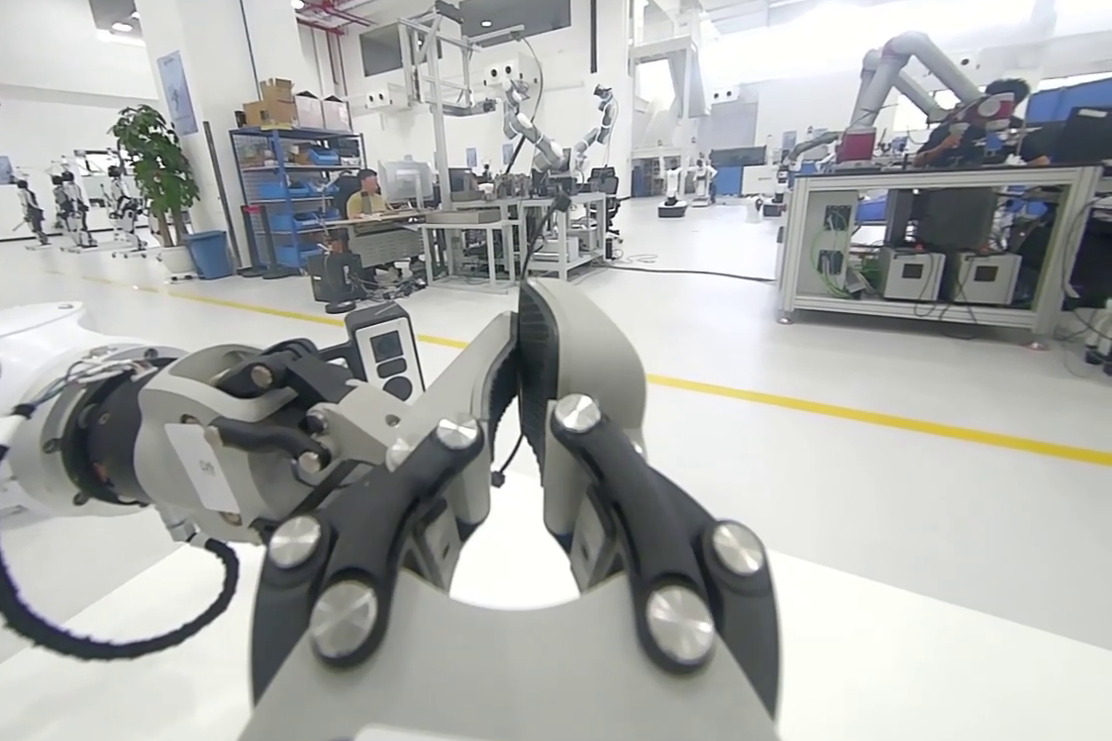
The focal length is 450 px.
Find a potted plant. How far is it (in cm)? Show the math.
Pixel: (146, 136)
Edge pixels: (144, 195), (193, 175)
Size in the image = sqrt((193 - 144)^2 + (195 - 175)^2) = 53 px
Actual size ≈ 46.6 cm
Depth = focal length * actual size / size in the image = 450 * 46.6 / 53 = 395.7 cm
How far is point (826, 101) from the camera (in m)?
5.694
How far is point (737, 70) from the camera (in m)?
6.385
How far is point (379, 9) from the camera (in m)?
6.688
